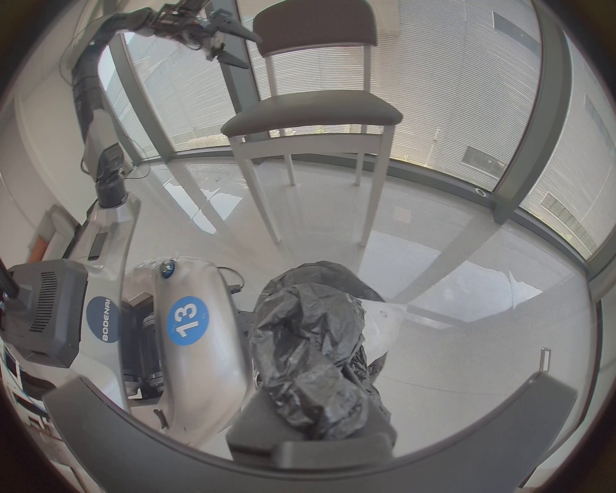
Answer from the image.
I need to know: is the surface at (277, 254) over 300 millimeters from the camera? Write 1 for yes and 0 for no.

1

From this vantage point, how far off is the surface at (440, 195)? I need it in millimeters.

688 millimeters

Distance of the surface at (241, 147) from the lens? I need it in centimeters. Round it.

33 centimeters

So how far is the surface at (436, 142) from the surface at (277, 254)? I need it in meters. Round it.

0.92 meters

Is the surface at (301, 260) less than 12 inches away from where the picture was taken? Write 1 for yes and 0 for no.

0

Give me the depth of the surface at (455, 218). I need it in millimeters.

600 millimeters

